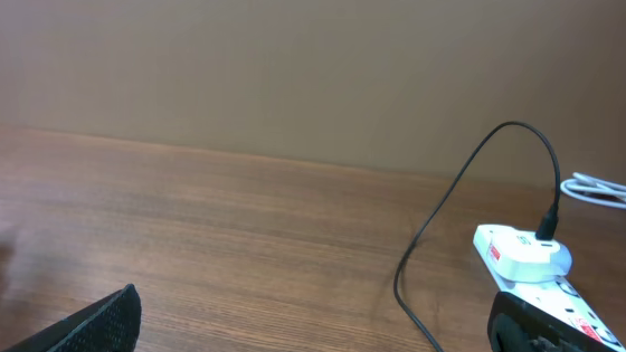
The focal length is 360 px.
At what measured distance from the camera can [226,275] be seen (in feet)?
1.21

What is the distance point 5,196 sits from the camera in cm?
48.3

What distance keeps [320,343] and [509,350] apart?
23.9cm

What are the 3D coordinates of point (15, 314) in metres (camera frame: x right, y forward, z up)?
(-0.257, 0.311, -0.119)

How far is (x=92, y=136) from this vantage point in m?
0.69

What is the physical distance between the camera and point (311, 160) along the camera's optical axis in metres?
0.64

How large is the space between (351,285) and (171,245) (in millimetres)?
204

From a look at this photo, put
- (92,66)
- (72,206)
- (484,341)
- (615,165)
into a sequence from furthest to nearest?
(92,66) → (615,165) → (72,206) → (484,341)

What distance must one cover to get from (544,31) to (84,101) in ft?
2.52

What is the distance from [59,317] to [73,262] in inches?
3.10

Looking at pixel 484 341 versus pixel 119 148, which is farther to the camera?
pixel 119 148

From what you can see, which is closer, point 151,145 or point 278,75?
point 278,75

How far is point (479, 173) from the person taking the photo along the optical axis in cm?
60.2

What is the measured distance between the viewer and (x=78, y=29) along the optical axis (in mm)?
612

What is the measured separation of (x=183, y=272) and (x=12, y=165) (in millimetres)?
408

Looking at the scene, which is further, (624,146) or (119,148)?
(119,148)

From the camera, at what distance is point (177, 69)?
61.3cm

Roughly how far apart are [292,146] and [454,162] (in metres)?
0.28

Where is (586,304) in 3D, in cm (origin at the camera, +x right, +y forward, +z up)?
(27.0, 35.4, -12.7)

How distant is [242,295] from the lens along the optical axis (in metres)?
0.34

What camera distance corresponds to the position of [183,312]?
1.056ft

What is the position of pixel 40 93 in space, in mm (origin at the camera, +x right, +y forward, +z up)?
(-513, 680, 156)

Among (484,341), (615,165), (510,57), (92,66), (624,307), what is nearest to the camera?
(484,341)
